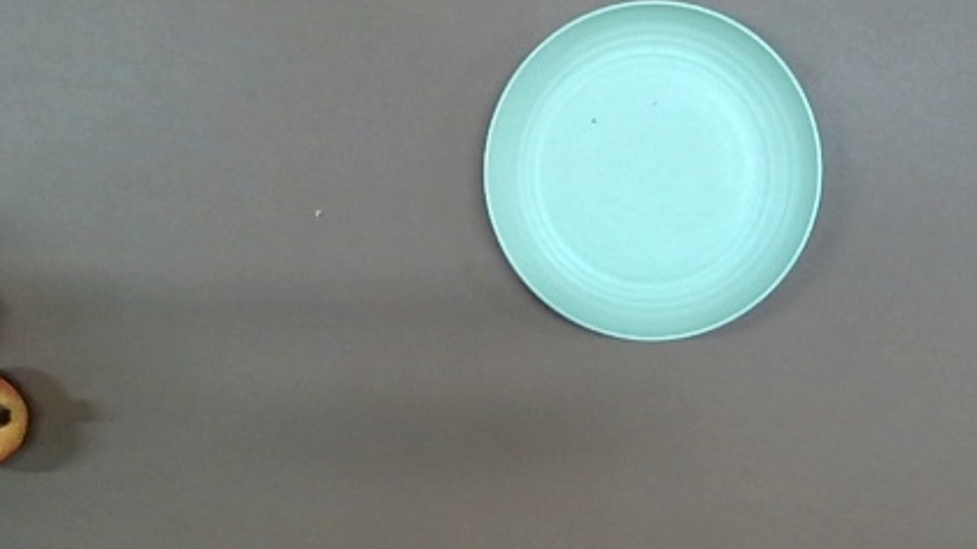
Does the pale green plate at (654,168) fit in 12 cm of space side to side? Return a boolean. false
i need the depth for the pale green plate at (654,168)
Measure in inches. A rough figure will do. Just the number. 24
